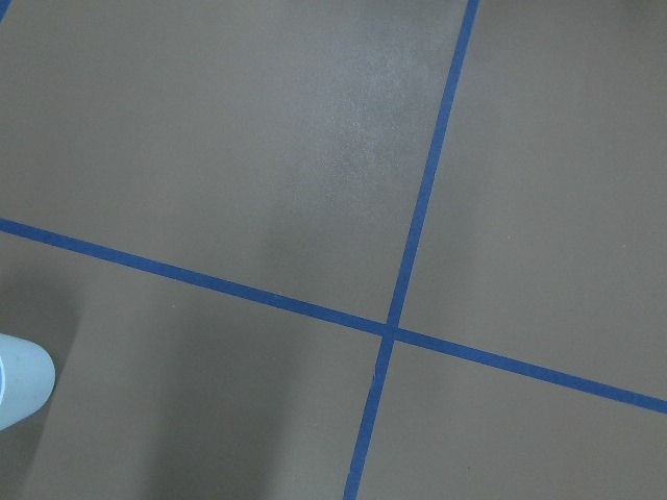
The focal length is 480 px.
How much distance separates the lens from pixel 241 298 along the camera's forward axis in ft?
1.260

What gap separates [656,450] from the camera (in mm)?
381

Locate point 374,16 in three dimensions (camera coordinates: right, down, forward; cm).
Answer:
(3.7, -21.3, 44.0)

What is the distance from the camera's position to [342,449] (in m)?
0.367

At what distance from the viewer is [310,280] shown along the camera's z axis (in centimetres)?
39.0

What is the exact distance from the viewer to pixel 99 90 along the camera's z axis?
410 mm

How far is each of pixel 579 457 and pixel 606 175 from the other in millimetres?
238

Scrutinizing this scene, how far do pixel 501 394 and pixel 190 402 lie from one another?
0.244 m

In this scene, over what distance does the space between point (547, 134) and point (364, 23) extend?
19.3 centimetres

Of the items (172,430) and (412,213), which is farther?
(412,213)

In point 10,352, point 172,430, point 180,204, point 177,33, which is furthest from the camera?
point 177,33

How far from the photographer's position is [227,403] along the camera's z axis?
0.368 m

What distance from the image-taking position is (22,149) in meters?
0.396

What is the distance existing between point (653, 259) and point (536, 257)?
10.4 centimetres

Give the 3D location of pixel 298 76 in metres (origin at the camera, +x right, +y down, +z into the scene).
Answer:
(-0.031, -0.151, 0.424)

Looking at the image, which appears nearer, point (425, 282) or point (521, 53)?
point (425, 282)

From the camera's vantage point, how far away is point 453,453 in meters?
0.372

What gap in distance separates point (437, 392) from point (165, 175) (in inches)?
11.13

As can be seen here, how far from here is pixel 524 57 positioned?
0.441 metres

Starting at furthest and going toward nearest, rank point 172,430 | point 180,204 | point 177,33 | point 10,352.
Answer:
1. point 177,33
2. point 180,204
3. point 172,430
4. point 10,352

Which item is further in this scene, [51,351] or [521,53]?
[521,53]

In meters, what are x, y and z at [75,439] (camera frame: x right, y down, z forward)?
(-0.192, 0.142, 0.357)

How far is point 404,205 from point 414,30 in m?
0.167
